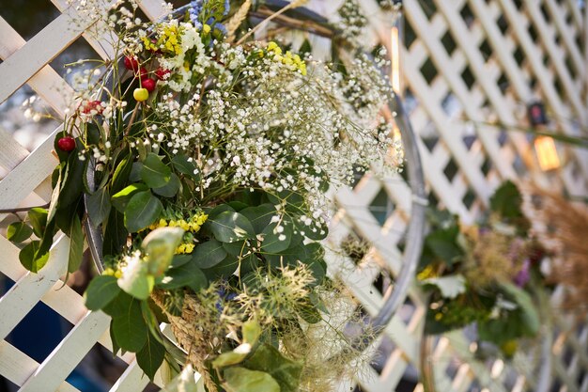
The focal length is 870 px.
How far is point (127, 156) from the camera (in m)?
0.96
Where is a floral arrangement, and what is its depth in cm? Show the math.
Pixel: (485, 274)
Endpoints: (487, 341), (496, 191)
Size in pixels = √((496 − 487)² + (341 − 191)²) = 150 px
True size ≈ 26.6 cm
Depth = focal length × true size / size in pixels = 870 × 26.6 / 150 = 154.3 cm
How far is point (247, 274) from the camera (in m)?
0.97
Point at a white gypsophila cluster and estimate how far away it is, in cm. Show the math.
Pixel: (282, 125)
Endpoints: (160, 129), (387, 125)
Size in pixels = √((387 − 160)² + (129 − 125)²) = 227 px
True size ≈ 26.5 cm
Depth = focal length × true size / size in pixels = 870 × 26.5 / 227 = 101.6 cm
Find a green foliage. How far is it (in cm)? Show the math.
Pixel: (230, 227)
Endpoints: (206, 223), (254, 230)
Size in pixels = √((254 − 206)² + (230 − 223)²) = 49 px
True size ≈ 5.3 cm
Depth = focal length × true size / size in pixels = 870 × 5.3 / 49 = 94.1 cm
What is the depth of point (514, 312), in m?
1.53
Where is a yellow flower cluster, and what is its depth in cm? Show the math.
Pixel: (182, 223)
Endpoints: (149, 226), (206, 220)
Size in pixels = √((206 − 149)² + (226 − 220)²) = 57 px
True size ≈ 6.2 cm
Depth = focal length × true size / size in pixels = 870 × 6.2 / 57 = 94.6 cm
